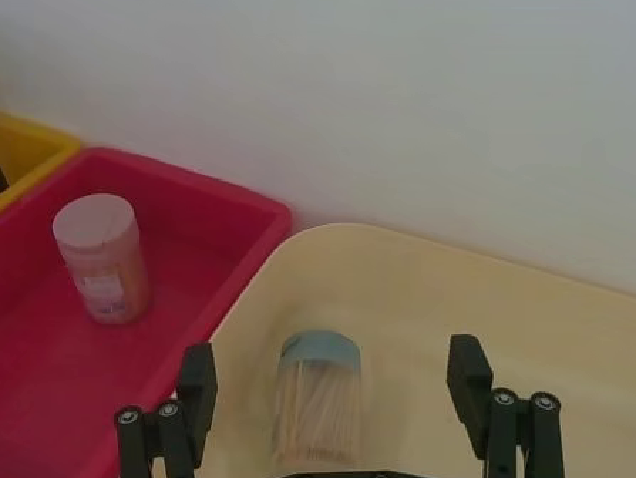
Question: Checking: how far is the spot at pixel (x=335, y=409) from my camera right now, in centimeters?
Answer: Roughly 32.0 cm

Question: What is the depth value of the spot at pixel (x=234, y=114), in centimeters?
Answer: Roughly 36.3 cm

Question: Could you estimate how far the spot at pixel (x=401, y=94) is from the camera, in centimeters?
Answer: Roughly 30.9 cm

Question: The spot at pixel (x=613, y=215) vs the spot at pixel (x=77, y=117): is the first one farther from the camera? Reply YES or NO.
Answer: NO

